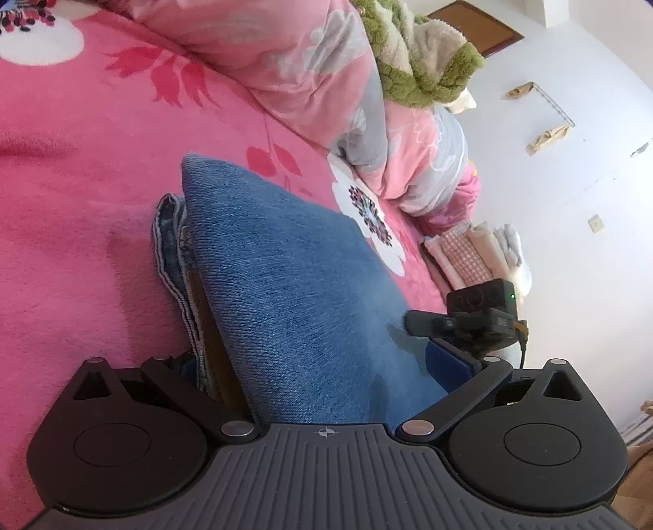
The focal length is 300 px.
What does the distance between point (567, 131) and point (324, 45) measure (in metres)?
1.795

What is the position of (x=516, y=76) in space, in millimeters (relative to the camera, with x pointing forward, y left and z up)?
(1456, -1263, 1284)

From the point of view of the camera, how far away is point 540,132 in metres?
1.364

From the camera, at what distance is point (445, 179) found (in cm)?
61.9

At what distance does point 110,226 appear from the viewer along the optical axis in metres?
0.105

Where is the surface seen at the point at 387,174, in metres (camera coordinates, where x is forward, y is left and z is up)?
(0.527, -0.109, 0.169)

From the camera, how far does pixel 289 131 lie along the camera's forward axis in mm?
369

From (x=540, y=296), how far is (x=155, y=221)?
165.8 cm

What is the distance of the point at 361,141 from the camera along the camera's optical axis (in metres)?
0.428

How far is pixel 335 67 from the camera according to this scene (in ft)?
1.050

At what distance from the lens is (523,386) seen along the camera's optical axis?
0.077 meters

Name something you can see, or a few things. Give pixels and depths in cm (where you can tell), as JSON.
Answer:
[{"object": "pink blanket", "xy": [82, 171], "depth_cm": 10.1}, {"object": "rolled quilt", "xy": [327, 78], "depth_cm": 33.0}, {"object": "folded jeans", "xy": [302, 285]}]

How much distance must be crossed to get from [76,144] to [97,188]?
1.20 inches

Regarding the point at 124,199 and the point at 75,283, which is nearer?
the point at 75,283

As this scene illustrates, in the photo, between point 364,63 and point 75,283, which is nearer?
point 75,283

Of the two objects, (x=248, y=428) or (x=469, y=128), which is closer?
(x=248, y=428)

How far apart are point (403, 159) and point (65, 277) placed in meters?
0.523

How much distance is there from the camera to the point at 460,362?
10.1 centimetres
